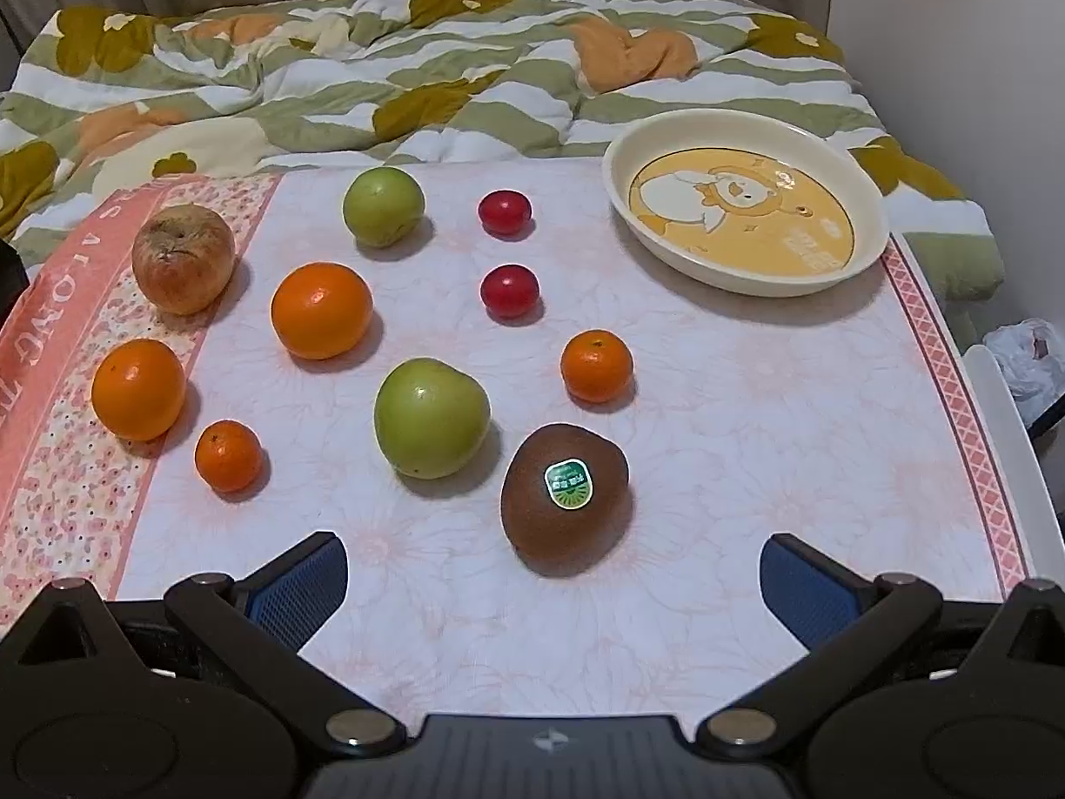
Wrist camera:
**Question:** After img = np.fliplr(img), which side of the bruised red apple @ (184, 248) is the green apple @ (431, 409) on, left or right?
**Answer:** left

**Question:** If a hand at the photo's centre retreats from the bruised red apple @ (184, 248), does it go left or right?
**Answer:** right

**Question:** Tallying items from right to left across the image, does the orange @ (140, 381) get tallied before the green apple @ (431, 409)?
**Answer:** no

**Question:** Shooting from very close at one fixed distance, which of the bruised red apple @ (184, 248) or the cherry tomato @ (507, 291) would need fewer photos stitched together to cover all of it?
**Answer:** the cherry tomato

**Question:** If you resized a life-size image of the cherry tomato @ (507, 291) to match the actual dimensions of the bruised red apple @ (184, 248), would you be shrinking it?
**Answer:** no

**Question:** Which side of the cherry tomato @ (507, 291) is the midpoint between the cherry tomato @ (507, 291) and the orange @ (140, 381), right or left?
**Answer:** left

